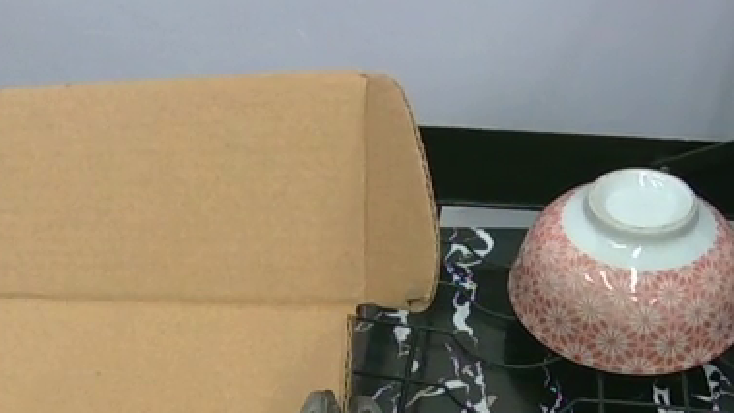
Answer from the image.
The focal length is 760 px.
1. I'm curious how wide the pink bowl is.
104 millimetres
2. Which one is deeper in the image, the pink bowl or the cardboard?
The pink bowl
